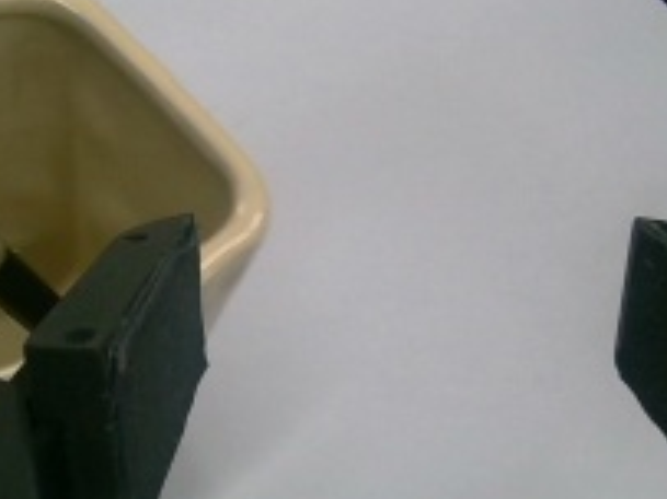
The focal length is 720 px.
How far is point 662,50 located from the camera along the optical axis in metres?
0.515

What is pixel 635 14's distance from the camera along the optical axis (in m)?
0.527

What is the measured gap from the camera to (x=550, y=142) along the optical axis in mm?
401

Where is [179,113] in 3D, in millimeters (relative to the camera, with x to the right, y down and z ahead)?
(-34, -30, 157)

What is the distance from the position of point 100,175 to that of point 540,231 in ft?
0.765

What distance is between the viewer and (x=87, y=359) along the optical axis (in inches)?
2.75

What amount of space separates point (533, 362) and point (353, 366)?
3.47 inches

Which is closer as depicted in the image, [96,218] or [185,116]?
[185,116]

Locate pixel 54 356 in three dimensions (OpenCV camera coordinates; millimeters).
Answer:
(-27, 11, 70)

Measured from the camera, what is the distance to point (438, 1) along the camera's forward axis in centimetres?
43.1

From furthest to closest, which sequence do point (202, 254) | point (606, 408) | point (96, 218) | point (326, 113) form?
point (326, 113) > point (606, 408) > point (96, 218) > point (202, 254)

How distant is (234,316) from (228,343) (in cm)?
1.1

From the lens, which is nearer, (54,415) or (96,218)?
(54,415)

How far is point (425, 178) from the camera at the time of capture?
0.343 metres

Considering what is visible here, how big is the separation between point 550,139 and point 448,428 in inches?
7.91

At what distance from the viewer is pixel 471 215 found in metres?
0.342

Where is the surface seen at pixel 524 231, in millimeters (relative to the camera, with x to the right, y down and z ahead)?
(94, -9, 351)

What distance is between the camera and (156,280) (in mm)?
85

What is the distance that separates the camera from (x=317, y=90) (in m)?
0.345

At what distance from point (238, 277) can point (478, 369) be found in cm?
16.9

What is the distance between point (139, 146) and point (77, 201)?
0.157 ft

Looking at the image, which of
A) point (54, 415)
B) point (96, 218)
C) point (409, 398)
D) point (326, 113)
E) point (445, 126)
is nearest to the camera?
point (54, 415)
